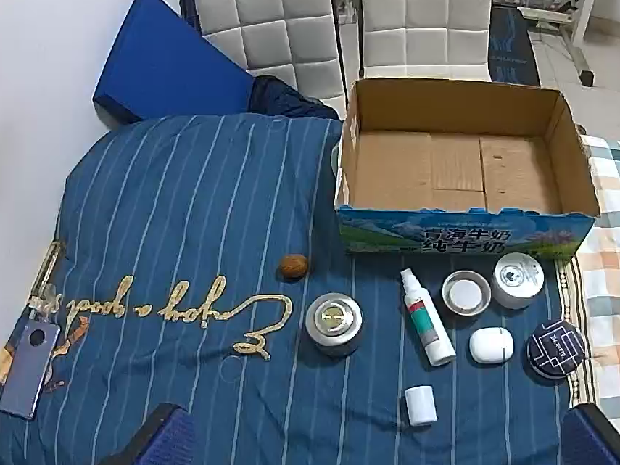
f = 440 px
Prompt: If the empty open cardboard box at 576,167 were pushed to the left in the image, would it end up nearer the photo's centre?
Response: Yes.

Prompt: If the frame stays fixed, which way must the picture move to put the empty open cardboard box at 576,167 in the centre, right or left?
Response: Left.

